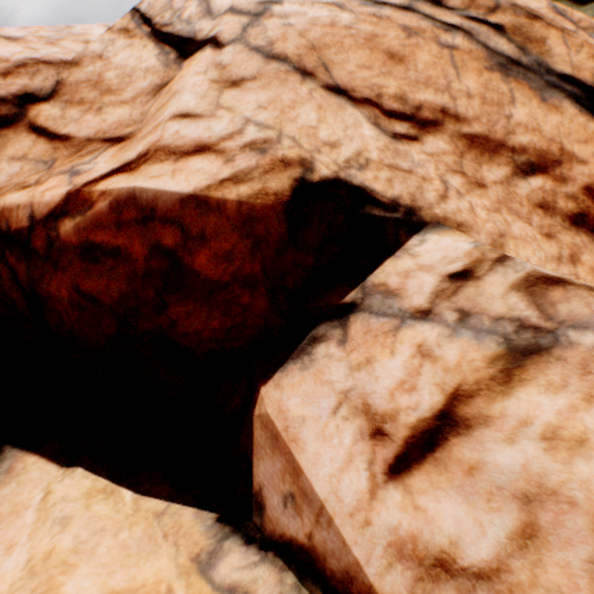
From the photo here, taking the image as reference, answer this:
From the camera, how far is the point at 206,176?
166 inches

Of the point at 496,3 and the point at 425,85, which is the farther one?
the point at 496,3

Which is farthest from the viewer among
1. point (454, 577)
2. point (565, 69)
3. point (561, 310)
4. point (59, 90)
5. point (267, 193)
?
point (565, 69)

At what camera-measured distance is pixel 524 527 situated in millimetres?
2647

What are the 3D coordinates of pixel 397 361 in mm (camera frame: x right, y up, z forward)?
(791, -521, 3615)

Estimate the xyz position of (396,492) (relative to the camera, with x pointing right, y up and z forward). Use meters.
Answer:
(0.66, -1.33, 3.03)

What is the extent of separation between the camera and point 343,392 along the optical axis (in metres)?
3.64

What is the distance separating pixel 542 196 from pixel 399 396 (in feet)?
12.8

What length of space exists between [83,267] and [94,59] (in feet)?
11.4

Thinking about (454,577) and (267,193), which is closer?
(454,577)

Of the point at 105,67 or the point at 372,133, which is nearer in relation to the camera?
the point at 372,133

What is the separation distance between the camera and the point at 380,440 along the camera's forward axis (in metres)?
3.28

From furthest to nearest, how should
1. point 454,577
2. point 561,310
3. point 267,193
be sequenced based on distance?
point 267,193 → point 561,310 → point 454,577

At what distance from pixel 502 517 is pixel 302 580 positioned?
1.61m

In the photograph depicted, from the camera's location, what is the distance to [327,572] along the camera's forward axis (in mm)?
3149

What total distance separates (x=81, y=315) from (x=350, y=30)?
5.10 m

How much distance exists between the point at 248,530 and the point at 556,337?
9.60ft

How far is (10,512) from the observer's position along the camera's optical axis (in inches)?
154

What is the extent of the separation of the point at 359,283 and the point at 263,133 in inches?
71.6

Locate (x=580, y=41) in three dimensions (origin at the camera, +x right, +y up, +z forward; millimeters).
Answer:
(4540, 4104, 7717)

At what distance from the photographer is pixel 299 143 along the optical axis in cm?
467

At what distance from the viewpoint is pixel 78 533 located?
347cm

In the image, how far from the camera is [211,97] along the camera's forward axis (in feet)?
16.4
